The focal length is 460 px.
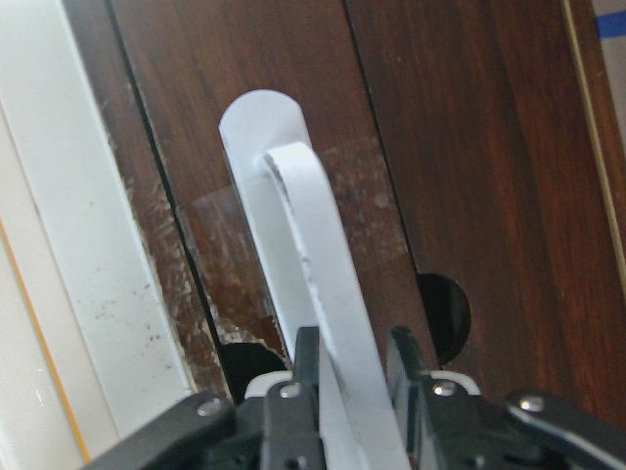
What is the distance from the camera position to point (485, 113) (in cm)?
18.7

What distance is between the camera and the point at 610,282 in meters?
0.205

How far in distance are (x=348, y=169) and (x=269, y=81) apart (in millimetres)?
43

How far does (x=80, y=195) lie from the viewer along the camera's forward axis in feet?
0.499

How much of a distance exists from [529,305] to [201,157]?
0.483 ft

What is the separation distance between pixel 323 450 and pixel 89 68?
0.137 metres

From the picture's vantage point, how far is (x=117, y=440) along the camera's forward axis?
0.159 metres

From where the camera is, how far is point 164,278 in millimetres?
155

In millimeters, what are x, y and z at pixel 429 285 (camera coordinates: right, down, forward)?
(44, 21, 184)

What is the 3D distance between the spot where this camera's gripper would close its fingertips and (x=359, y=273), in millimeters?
29

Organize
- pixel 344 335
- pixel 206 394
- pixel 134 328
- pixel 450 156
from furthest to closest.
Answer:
pixel 450 156, pixel 134 328, pixel 344 335, pixel 206 394

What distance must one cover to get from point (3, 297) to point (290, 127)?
110mm

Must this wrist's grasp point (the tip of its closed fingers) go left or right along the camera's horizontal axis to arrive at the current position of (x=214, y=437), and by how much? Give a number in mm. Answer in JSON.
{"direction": "left", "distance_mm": 35}

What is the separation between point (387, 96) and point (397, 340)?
93 millimetres

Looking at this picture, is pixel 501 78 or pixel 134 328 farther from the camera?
pixel 501 78

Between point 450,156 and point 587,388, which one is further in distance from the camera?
point 587,388

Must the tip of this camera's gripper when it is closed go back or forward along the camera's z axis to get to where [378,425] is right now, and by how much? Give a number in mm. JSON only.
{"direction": "back", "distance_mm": 19}

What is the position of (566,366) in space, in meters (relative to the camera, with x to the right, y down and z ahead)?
(0.109, 0.059, 0.202)

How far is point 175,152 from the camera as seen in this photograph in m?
0.155

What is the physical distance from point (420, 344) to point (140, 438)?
0.119m

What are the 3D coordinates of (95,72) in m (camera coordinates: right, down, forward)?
(-0.074, -0.052, 0.149)

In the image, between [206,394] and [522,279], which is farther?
[522,279]

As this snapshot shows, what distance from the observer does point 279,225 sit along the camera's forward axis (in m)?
0.159

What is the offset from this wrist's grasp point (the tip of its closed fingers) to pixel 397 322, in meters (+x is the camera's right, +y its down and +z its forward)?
(0.019, -0.003, 0.021)

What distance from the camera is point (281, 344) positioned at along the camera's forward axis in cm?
16.6

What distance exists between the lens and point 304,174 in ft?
0.442

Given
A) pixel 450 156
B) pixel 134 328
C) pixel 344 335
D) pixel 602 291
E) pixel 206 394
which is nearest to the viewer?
pixel 206 394
